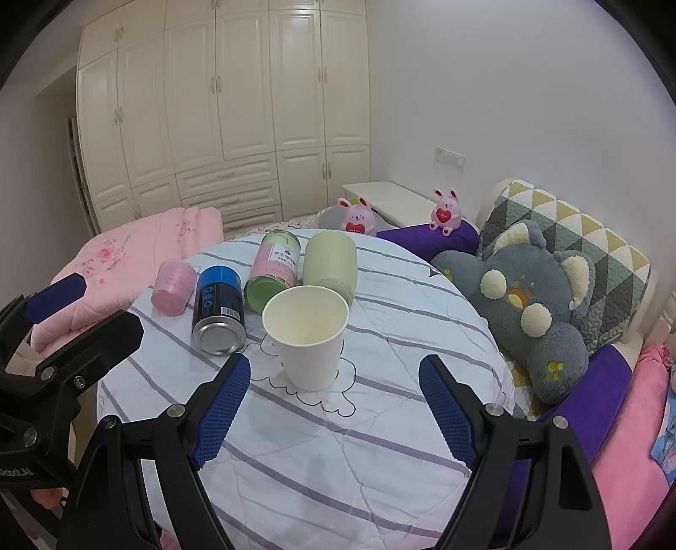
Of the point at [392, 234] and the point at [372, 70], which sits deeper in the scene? The point at [372, 70]
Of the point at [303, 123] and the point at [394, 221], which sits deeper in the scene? The point at [303, 123]
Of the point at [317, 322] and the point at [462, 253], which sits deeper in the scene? The point at [462, 253]
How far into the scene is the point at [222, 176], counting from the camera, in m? 1.70m
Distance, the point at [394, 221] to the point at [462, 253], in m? 0.51m
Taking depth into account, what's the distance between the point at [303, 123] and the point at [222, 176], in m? 0.73m
